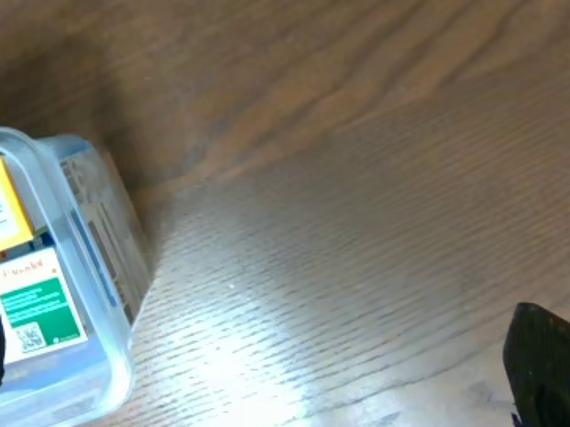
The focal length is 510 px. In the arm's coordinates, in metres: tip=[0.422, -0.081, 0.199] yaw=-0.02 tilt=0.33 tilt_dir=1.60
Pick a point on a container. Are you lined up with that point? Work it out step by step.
Container: pixel (109, 266)
Going straight down, the gripper lands at: (261, 178)
Error right in the picture ≈ -0.072 m
Error up in the picture ≈ -0.033 m
Picture right, in the arm's axes = (cos(yaw), sin(yaw)) = (cos(-0.02), sin(-0.02)) = (1.000, -0.020)
Picture up, in the arm's axes = (-sin(yaw), cos(yaw)) = (0.020, 1.000)
Move = error right × picture right + error up × picture up = -0.072 × (1.000, -0.020) + (-0.033) × (0.020, 1.000) = (-0.073, -0.032) m
Target = tip + move = (0.422, -0.081) + (-0.073, -0.032) = (0.349, -0.113) m
Distance to move = √((-0.073)² + (-0.032)²) = 0.080 m
Lined up (within 0.02 m)? 0.080 ≥ 0.02, so no
